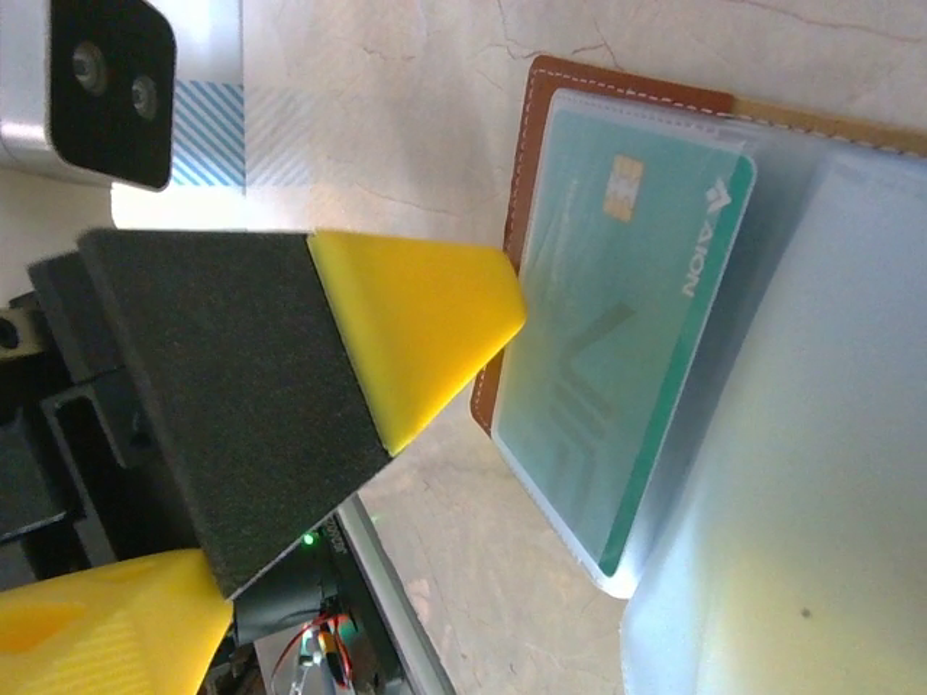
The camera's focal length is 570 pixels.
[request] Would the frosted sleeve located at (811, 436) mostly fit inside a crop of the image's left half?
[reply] no
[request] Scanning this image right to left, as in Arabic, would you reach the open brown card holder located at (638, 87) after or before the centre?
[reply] before
